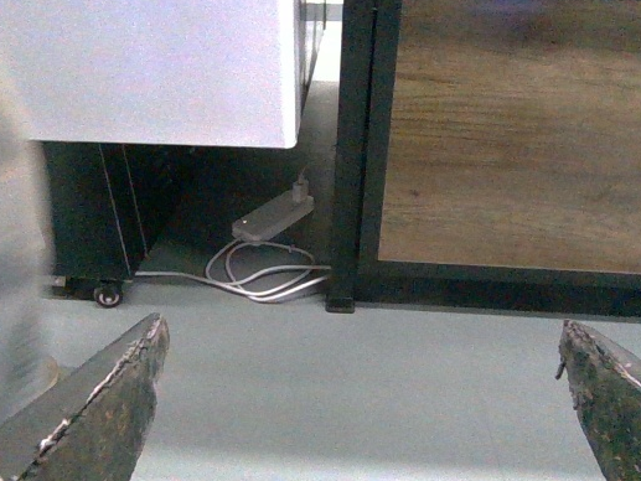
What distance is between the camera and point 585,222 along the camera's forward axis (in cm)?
77.8

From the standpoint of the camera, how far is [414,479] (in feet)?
2.207

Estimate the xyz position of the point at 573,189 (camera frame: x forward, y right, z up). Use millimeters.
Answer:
(747, 385, 78)

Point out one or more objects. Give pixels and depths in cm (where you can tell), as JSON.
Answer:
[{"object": "small caster wheel", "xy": [109, 295], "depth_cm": 89.5}, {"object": "white power strip", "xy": [272, 217]}, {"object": "grey floor", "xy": [357, 398]}]

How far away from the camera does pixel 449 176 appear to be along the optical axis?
2.452 ft

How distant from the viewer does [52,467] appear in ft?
0.213

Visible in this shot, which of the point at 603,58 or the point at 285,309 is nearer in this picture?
the point at 603,58

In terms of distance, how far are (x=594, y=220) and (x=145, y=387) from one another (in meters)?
0.829

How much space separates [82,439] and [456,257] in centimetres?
80.2

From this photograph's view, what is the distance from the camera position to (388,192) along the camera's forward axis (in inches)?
30.21

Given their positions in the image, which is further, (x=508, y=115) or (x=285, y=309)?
(x=285, y=309)

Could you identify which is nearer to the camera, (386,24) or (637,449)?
(637,449)

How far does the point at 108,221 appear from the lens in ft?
2.747

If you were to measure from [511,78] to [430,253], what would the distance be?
302 millimetres

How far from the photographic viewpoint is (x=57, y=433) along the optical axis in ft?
0.218

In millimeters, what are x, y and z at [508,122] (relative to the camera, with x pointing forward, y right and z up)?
(696, 267, 168)

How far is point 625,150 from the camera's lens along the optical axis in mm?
709

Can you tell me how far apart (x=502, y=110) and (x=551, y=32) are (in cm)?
11.3
